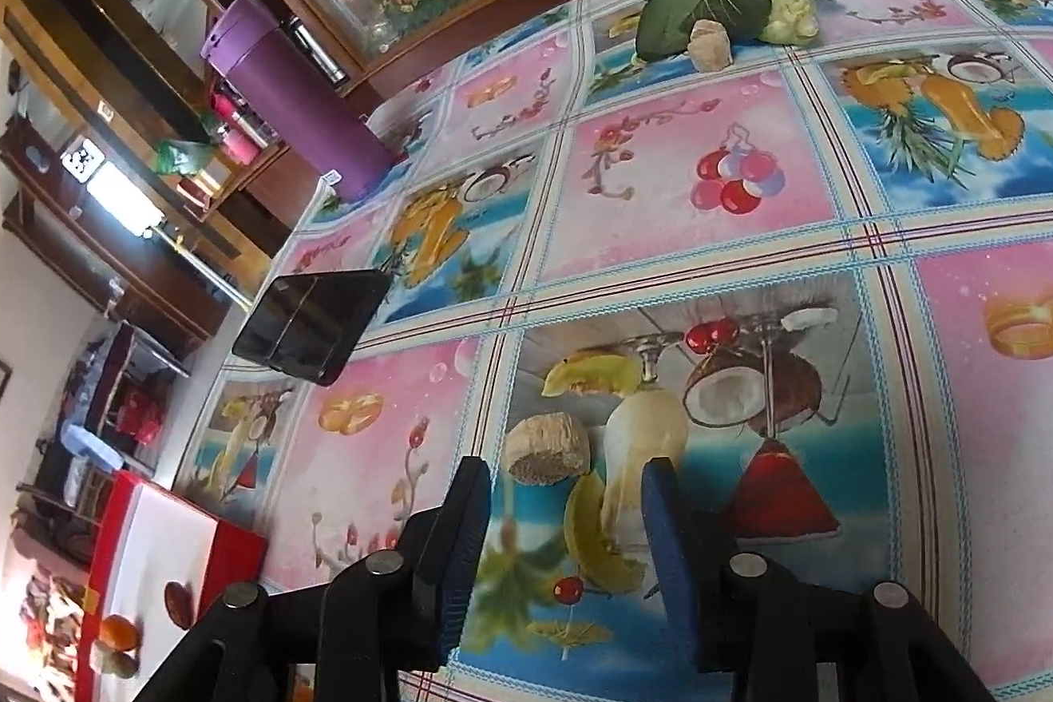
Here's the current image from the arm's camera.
- the tan chunk grasp width: 3 cm
- Euclidean distance the phone at (x=313, y=327) to the tray at (x=237, y=546): 14 cm
- range to the phone: 28 cm
- the date at (x=179, y=602) ↔ the tan chunk at (x=548, y=446) distance: 26 cm
- camera-to-tan chunk distance: 14 cm
- the date distance to camera: 19 cm
